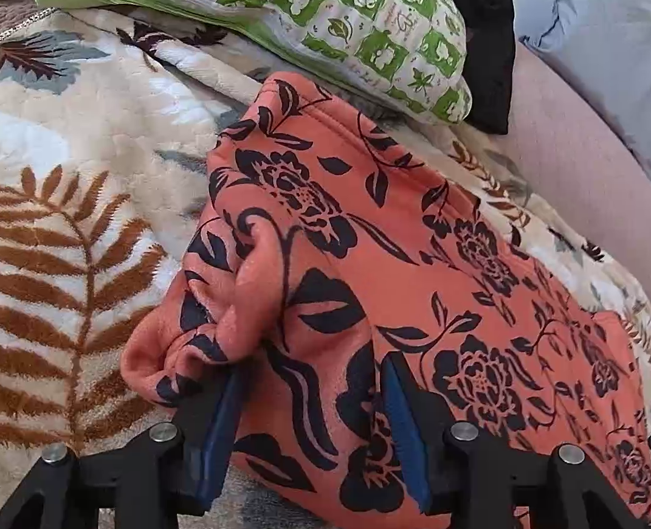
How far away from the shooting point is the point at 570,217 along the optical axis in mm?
513

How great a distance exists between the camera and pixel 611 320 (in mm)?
362

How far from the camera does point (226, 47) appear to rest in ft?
1.072

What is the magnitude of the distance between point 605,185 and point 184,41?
646mm

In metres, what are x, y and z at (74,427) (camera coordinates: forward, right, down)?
(0.106, -0.093, 0.061)

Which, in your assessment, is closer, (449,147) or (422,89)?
(422,89)

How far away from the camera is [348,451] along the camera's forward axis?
112 millimetres

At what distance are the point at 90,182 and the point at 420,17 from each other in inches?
12.77

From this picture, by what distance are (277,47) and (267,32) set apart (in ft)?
0.066

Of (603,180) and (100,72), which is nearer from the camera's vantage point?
(100,72)

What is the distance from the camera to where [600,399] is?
0.254 meters

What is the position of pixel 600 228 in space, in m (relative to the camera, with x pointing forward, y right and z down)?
(0.514, 0.477, -0.061)

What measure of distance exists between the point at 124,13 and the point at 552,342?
50.1 centimetres

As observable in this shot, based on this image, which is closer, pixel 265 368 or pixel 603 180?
pixel 265 368

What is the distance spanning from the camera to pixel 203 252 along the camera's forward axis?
0.378ft

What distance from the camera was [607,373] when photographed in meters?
0.283

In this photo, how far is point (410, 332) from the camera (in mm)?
183

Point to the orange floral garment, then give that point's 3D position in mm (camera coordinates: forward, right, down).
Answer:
(374, 286), at (188, 25, 11)
